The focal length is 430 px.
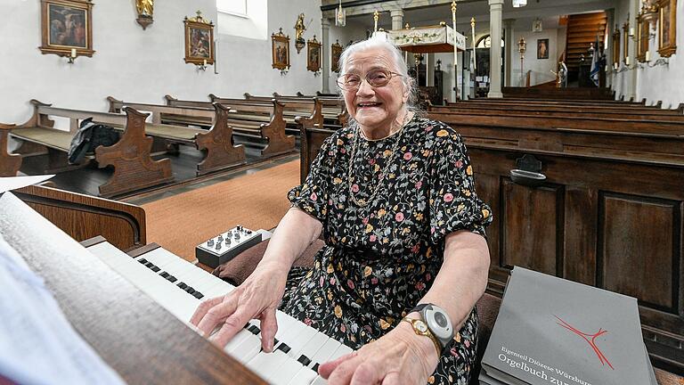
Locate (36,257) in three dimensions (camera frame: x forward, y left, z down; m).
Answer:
(0.58, 0.40, 0.09)

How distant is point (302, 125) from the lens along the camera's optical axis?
3723mm

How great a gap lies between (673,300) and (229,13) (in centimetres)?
1091

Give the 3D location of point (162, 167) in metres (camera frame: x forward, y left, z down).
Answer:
(5.39, 2.23, -0.30)

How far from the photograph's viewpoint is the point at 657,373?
129 cm

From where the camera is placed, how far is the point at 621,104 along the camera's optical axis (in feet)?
17.9

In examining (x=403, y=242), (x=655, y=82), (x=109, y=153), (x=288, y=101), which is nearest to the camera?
(x=403, y=242)

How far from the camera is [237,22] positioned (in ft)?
35.7

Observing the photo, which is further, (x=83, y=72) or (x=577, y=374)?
(x=83, y=72)

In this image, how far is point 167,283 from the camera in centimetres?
103

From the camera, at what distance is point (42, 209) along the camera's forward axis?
51.1 inches

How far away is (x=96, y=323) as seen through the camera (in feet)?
1.38

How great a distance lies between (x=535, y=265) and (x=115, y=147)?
15.1 ft

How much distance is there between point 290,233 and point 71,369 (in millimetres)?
1168

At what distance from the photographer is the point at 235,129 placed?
8.08 m

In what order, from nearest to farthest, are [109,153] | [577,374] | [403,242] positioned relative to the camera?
[577,374]
[403,242]
[109,153]

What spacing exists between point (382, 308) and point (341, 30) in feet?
47.5

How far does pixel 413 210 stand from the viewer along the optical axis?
133 centimetres

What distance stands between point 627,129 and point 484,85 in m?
14.3

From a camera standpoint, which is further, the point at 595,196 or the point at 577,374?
the point at 595,196

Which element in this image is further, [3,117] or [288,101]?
[288,101]

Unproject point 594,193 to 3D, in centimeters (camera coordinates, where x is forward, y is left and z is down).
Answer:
(212, -123, 1)

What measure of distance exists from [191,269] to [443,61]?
18857 mm
